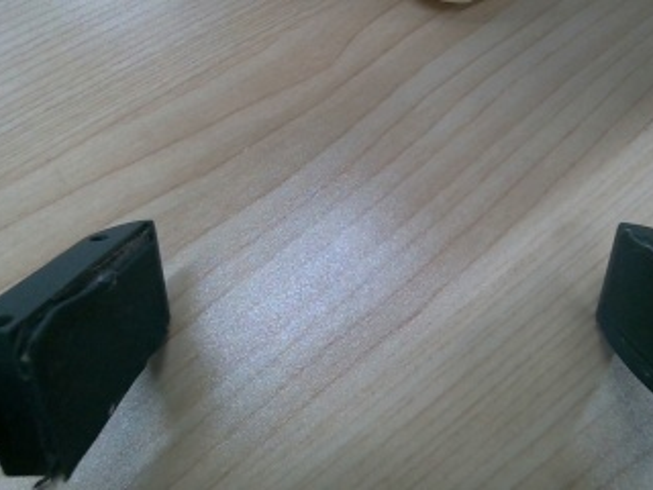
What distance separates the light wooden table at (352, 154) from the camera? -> That's 11.3 centimetres.
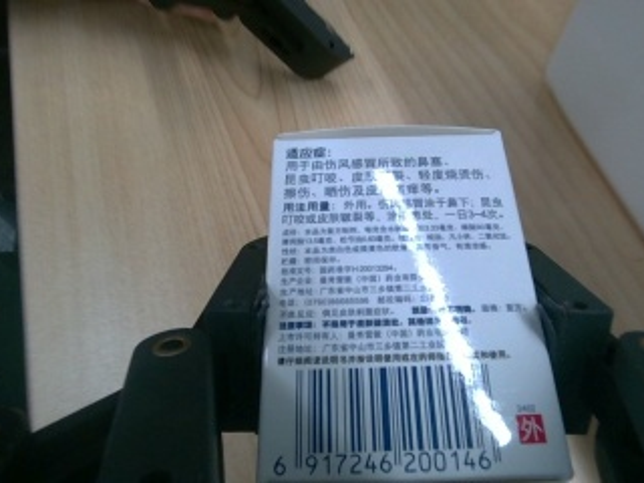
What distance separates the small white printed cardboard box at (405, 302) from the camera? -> That's 6.9 centimetres.
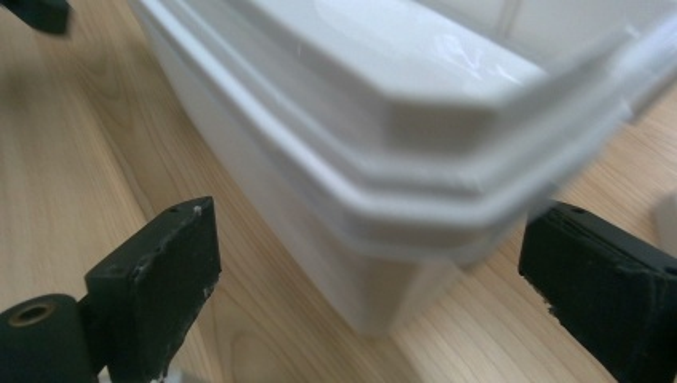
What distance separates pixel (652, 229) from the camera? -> That's 19.1 centimetres.
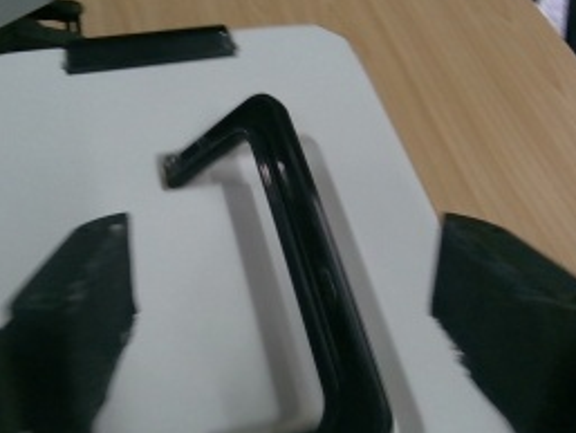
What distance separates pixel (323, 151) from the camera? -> That's 18.5 centimetres.
